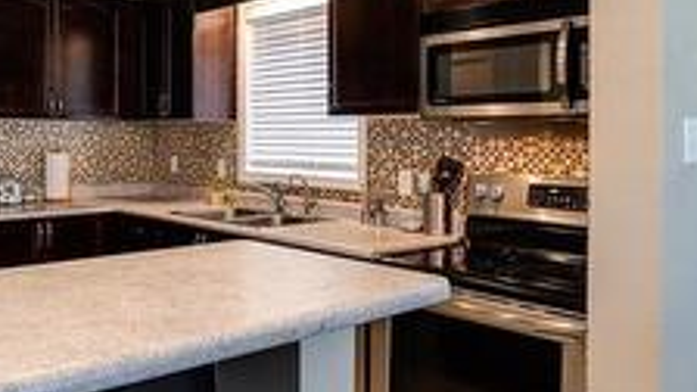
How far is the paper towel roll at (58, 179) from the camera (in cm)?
429.7
